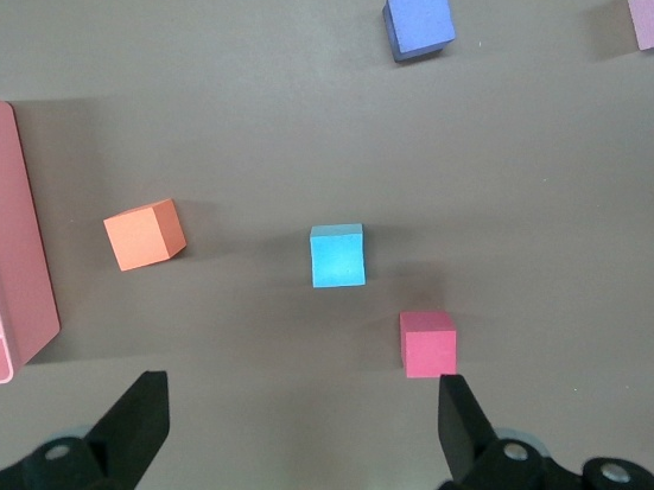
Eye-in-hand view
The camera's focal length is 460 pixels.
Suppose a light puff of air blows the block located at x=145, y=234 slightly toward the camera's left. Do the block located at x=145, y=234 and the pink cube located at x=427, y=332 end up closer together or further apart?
Further apart
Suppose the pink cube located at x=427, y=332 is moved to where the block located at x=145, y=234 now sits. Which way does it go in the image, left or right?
Left
